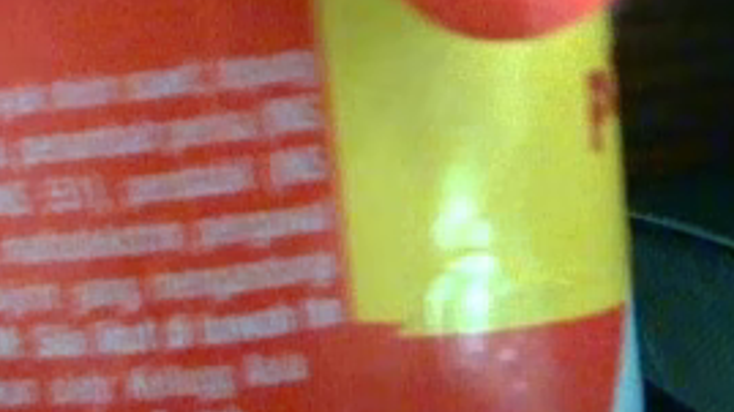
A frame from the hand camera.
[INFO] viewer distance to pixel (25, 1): 4.6 cm
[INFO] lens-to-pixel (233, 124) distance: 4.9 cm
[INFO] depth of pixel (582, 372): 5.9 cm
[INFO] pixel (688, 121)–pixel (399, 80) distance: 9.4 cm
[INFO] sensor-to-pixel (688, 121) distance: 13.4 cm
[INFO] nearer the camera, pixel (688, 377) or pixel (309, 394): pixel (309, 394)
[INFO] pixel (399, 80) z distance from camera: 5.1 cm
